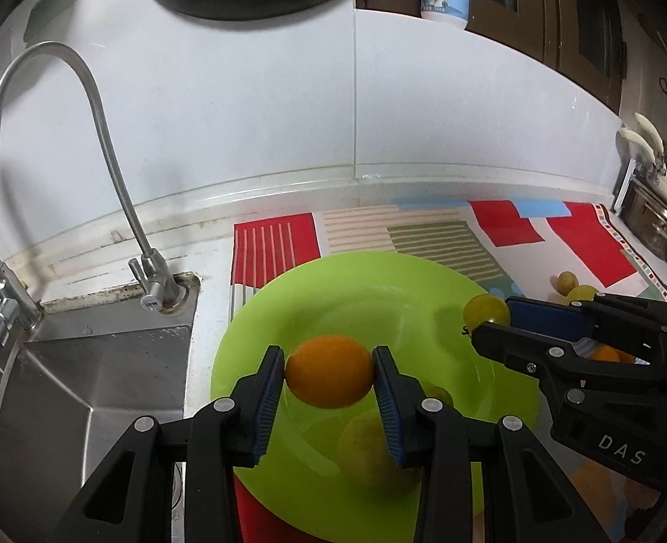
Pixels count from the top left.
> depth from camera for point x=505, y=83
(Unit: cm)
25.0 centimetres.
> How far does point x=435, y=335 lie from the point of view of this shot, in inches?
7.7 inches.
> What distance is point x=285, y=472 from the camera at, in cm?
11.7 centimetres.
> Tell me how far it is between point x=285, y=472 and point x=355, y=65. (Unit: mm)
341 millimetres.
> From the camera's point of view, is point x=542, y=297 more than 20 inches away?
No.
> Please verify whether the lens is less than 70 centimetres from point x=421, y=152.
Yes.
